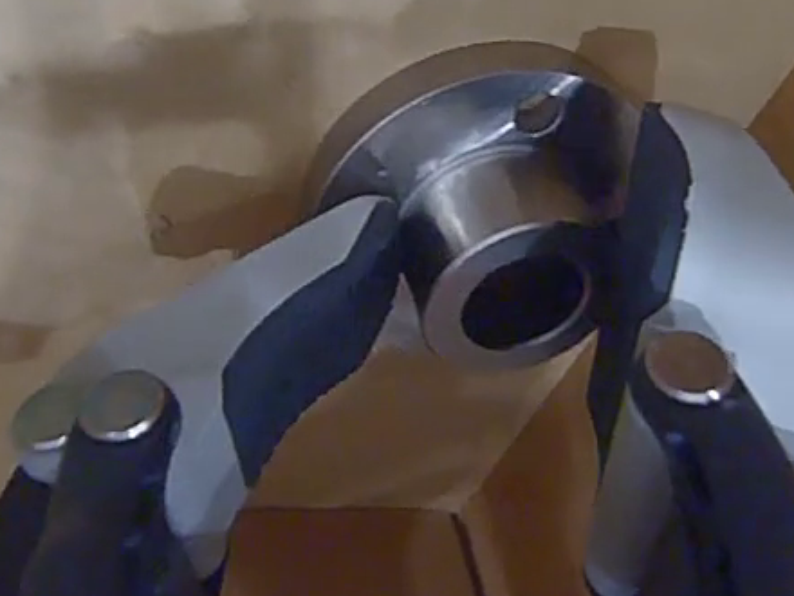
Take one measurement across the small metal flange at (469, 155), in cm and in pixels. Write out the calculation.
True size ≈ 4.0 cm
Edge pixels: (399, 74), (592, 296)
Size in pixels = sqrt((592 - 399)^2 + (296 - 74)^2) = 294 px
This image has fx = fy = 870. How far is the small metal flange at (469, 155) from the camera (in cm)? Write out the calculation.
Depth = focal length * true size / size in pixels = 870 * 4.0 / 294 = 11.8 cm
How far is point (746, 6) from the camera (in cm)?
12.6
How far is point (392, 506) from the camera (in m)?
0.187
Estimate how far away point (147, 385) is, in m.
0.085
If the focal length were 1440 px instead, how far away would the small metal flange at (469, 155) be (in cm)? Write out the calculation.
Depth = focal length * true size / size in pixels = 1440 * 4.0 / 294 = 19.6 cm
